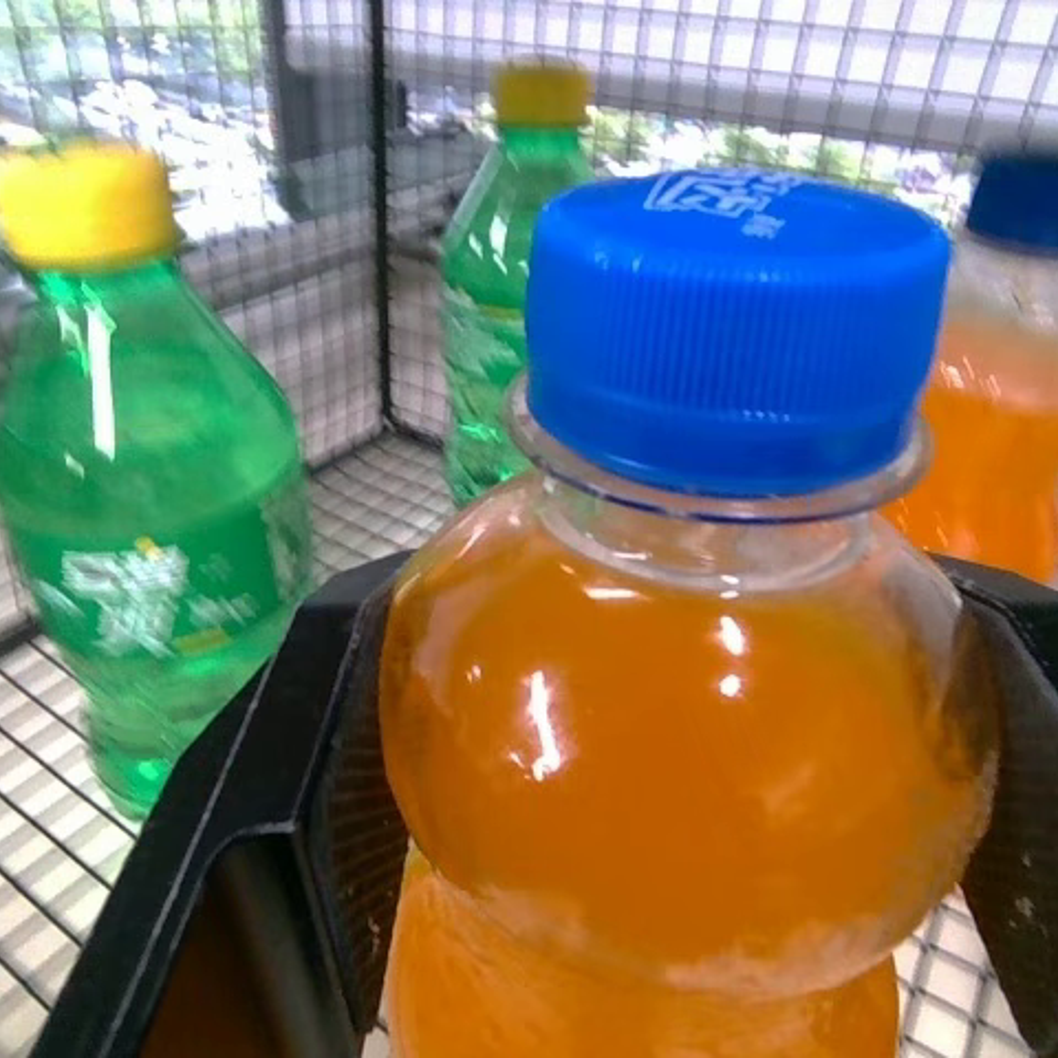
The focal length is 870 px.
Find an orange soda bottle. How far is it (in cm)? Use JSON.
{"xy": [688, 715], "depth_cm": 6.7}
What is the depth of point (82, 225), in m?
0.15
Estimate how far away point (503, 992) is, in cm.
8.5
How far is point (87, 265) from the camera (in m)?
0.15
